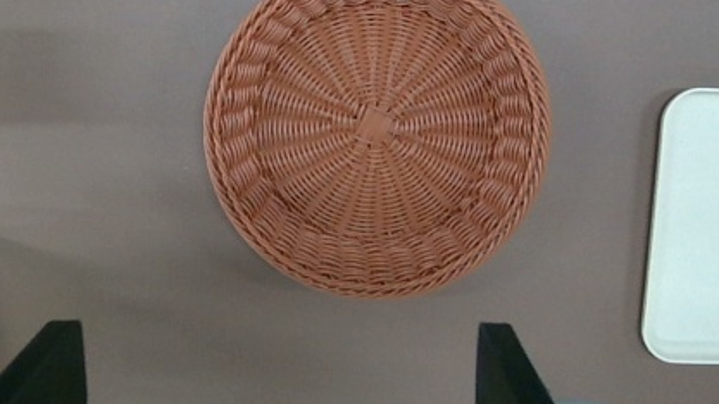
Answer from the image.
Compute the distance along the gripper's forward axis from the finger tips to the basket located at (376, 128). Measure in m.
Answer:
0.445 m
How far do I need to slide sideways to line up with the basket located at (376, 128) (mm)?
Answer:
right 52 mm
